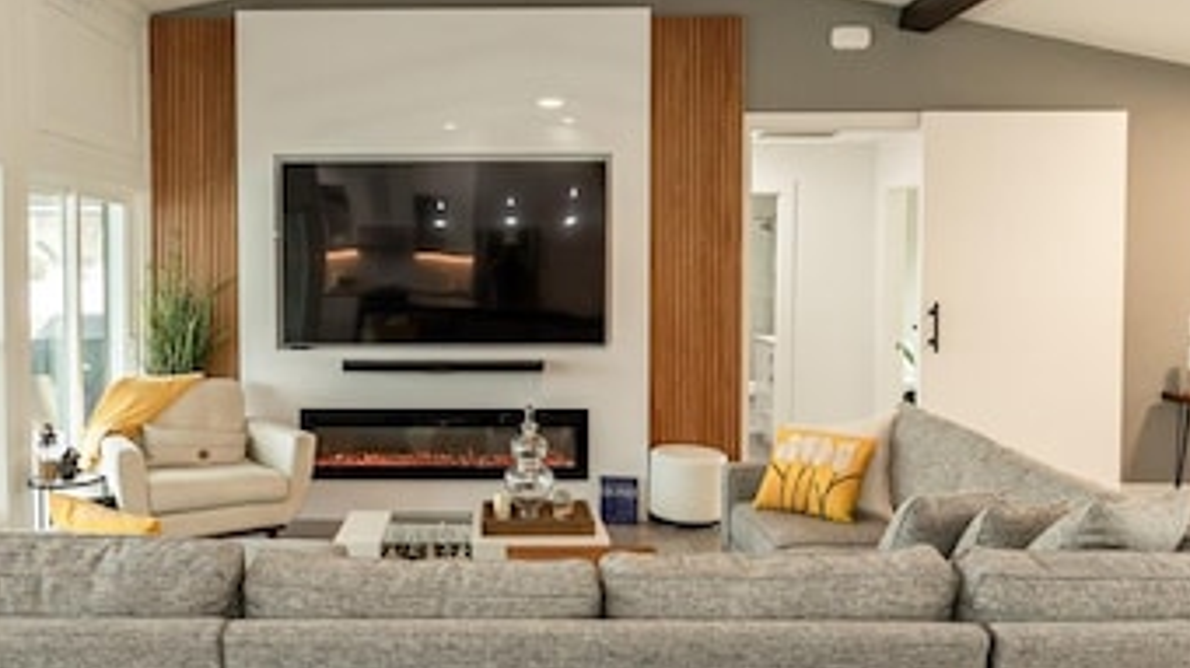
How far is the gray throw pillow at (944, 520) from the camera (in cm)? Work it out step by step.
Edge pixels: (878, 544), (996, 498)
Real size ≈ 32.0 cm
Size in pixels = sqrt((996 - 878)^2 + (544 - 498)^2) = 127 px
Focal length ≈ 1100 px
Depth = focal length * real size / size in pixels = 1100 * 32.0 / 127 = 277.2 cm
